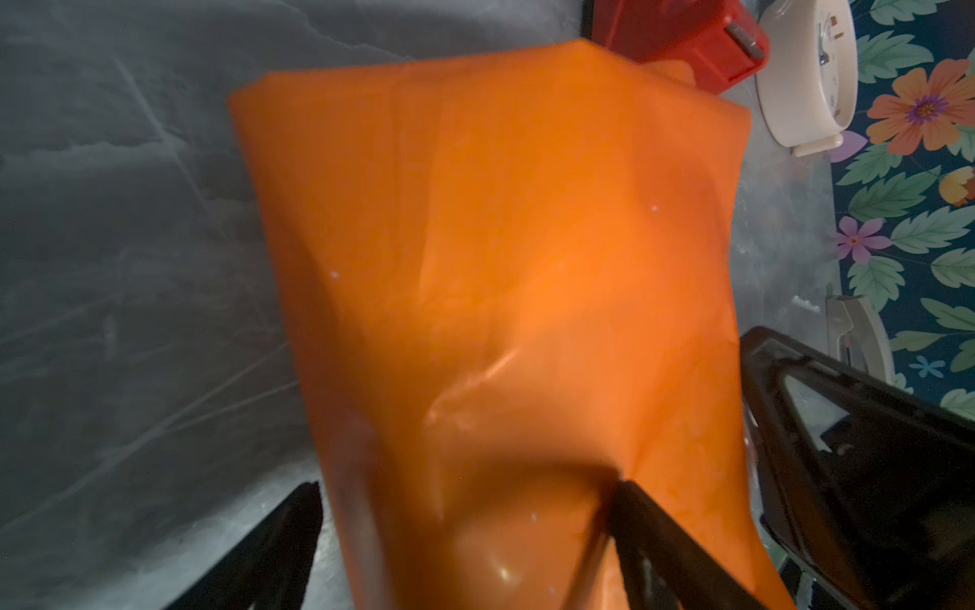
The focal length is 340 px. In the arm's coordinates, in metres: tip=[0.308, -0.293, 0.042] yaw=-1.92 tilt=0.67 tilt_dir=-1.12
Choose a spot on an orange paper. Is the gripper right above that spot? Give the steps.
Orange paper: at (495, 202)
Going straight down, the gripper lands at: (466, 506)
Error right in the picture: about -0.009 m, after correcting for the viewing angle (in raw pixels, the point is right of the landing spot)
Error up in the picture: about 0.070 m
Picture right, in the arm's axes = (cos(yaw), sin(yaw)) = (cos(-1.92), sin(-1.92)) = (-0.342, -0.940)
Picture up, in the arm's axes = (-sin(yaw), cos(yaw)) = (0.940, -0.342)
Move = error right * picture right + error up * picture up = -0.009 * (-0.342, -0.940) + 0.070 * (0.940, -0.342) = (0.069, -0.015) m
Goal = tip + move = (0.308, -0.293) + (0.069, -0.015) = (0.377, -0.308) m
Distance to move = sqrt(0.069^2 + (-0.015)^2) = 0.071 m
Lined up (within 0.02 m)? 0.071 >= 0.02, so no
